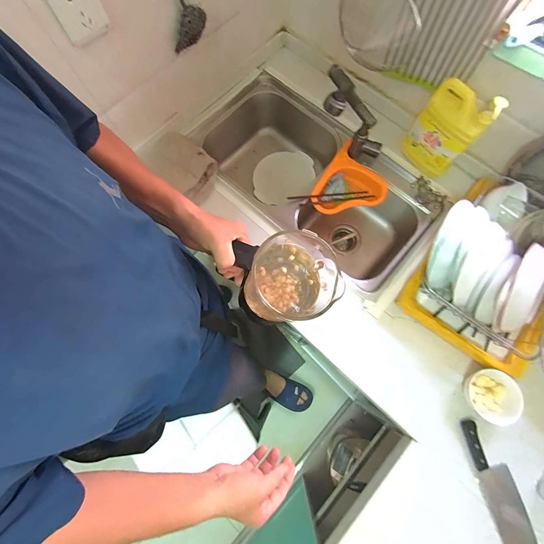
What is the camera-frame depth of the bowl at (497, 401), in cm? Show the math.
Edges: (464, 396), (523, 397)
Real span across the view ≈ 13.2 cm
Span in the image = √((523 − 464)² + (397 − 396)²) = 59 px
Focal length ≈ 270 px
Depth = focal length × real span ÷ span in the image = 270 × 13.2 ÷ 59 = 60.4 cm
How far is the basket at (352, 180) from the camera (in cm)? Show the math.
Edges: (317, 211), (370, 169)
Real span across the view ≈ 20.3 cm
Span in the image = √((370 − 317)² + (211 − 169)²) = 68 px
Depth = focal length × real span ÷ span in the image = 270 × 20.3 ÷ 68 = 80.6 cm
